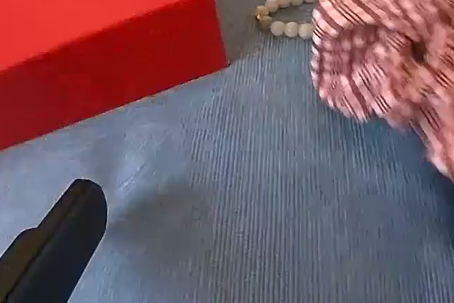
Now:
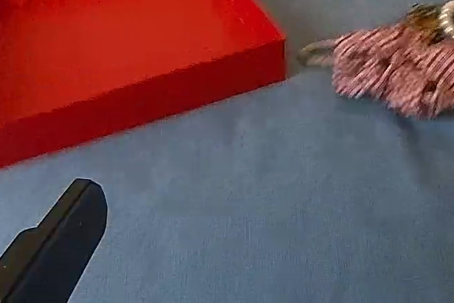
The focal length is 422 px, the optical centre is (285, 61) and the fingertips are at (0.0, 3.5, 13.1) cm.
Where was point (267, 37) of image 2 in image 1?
out of view
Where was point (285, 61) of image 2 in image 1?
[222, 29]
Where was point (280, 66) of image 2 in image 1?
[216, 40]
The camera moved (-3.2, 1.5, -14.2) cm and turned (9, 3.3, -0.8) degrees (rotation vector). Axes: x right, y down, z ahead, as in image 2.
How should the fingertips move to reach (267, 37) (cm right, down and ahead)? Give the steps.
In image 1: out of view, so can't triangulate
Depth by eye: about 29.9 cm
Right of the camera = (x - centre x) * depth / focal length = (267 - 285) * 29.9 / 422 = -1.3 cm
Down from the camera = (y - centre y) * depth / focal length = (37 - 61) * 29.9 / 422 = -1.7 cm
Offset = (right, down, depth) - fingertips = (-1.3, -1.7, 29.9) - (0.0, 3.5, 13.1) = (-1.3, -5.2, 16.8) cm
Between the fingers? no
